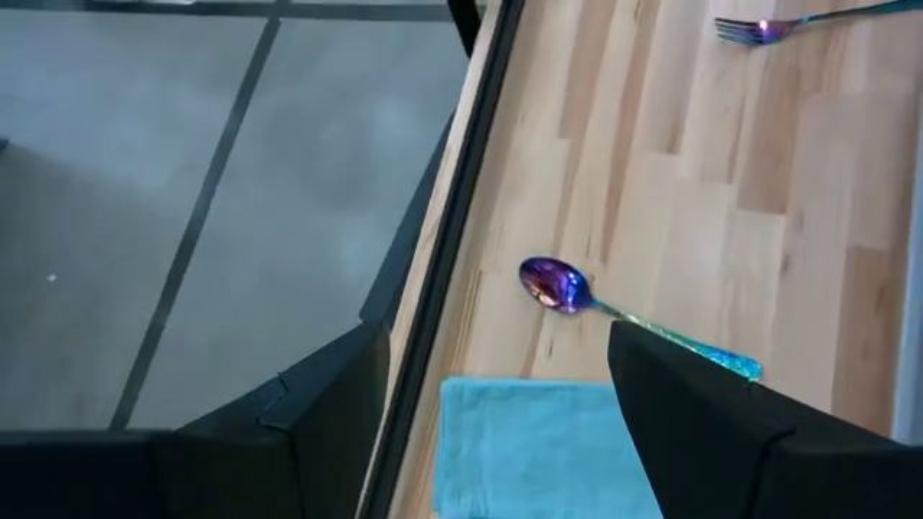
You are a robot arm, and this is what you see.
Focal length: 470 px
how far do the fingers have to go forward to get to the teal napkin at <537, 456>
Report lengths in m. roughly 0.212m
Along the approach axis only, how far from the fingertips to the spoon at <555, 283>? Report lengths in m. roughly 0.275m
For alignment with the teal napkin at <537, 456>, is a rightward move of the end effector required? yep
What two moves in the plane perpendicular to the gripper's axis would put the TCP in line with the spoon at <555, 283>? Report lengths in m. right: 0.067m, down: 0.098m
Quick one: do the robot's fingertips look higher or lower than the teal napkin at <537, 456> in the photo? higher
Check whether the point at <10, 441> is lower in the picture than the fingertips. yep
